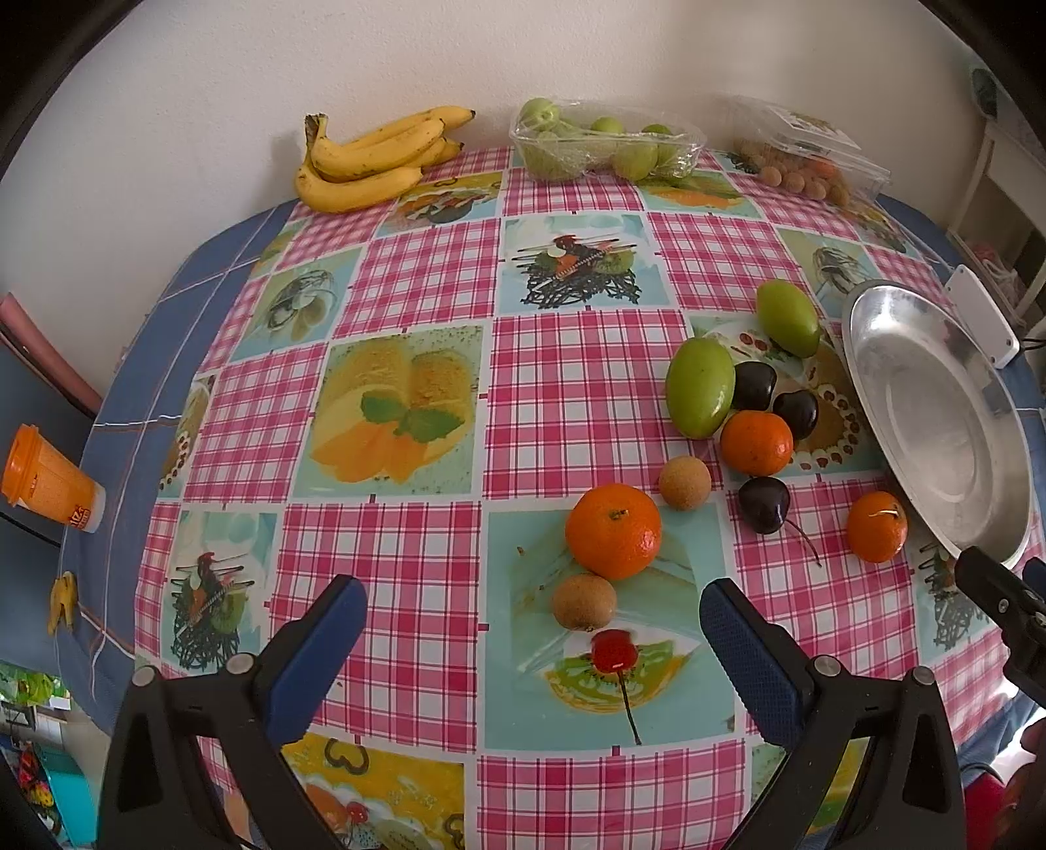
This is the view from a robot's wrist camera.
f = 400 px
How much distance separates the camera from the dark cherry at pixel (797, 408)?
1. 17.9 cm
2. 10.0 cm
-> 1
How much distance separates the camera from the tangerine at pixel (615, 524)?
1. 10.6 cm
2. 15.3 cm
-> 2
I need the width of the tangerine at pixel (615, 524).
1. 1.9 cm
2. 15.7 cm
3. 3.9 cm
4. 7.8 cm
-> 3
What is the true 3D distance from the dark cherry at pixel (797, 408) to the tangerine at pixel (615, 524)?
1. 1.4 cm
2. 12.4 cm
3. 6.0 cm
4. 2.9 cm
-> 2
